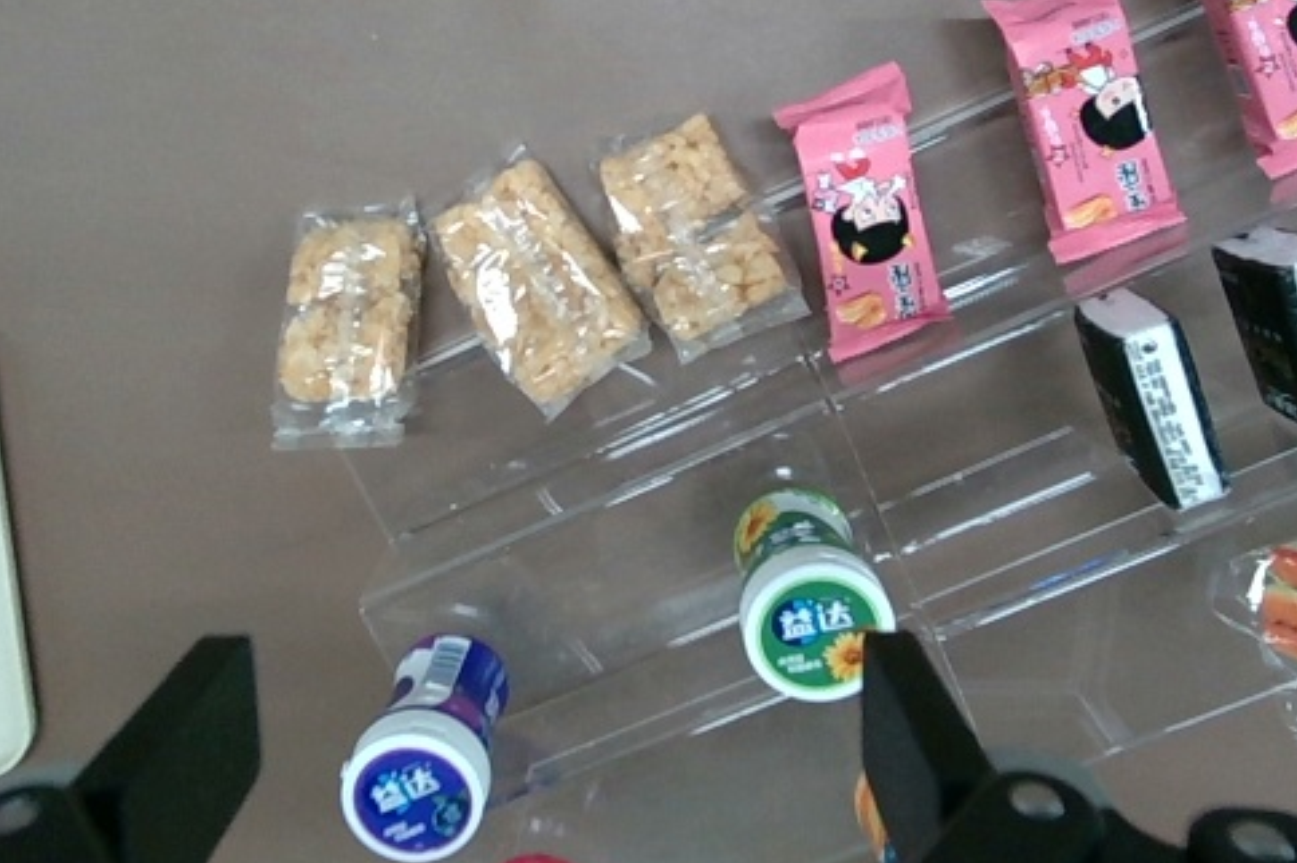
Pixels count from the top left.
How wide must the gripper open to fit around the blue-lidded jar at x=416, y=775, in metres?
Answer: 0.049 m
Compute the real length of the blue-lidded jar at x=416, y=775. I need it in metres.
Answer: 0.093 m
